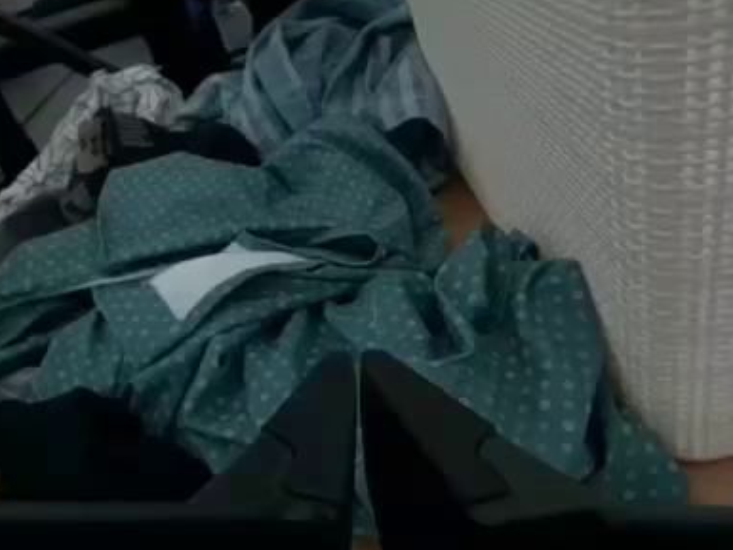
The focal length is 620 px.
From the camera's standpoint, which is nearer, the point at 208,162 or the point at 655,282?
the point at 655,282

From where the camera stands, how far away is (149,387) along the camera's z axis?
0.264m

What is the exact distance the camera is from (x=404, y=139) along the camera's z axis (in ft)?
1.414

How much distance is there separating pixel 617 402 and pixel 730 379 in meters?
0.050

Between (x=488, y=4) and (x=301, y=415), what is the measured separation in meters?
0.228

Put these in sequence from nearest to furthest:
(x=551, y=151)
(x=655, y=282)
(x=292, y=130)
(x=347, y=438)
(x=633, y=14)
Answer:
(x=347, y=438) → (x=633, y=14) → (x=655, y=282) → (x=551, y=151) → (x=292, y=130)

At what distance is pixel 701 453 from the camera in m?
0.241

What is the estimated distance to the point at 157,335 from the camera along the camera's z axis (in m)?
0.270

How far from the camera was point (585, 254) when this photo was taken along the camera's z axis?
0.797 feet

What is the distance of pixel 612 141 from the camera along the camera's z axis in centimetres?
18.3

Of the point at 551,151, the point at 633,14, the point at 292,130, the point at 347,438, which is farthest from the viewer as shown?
the point at 292,130

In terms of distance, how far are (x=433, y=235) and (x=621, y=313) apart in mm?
157

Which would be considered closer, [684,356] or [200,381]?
[684,356]

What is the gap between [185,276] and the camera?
11.42 inches

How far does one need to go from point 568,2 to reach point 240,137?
13.16 inches

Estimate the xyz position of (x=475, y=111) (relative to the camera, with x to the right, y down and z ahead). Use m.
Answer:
(0.059, -0.090, 0.349)

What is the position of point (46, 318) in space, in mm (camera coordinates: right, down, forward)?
(-169, 23, 310)

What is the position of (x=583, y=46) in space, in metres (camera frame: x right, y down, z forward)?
(0.060, -0.064, 0.180)

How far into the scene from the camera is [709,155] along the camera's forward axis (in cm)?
16.5

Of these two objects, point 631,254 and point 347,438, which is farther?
point 631,254

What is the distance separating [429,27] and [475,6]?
0.416 ft

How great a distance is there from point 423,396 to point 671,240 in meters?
0.128

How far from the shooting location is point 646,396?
0.763 feet
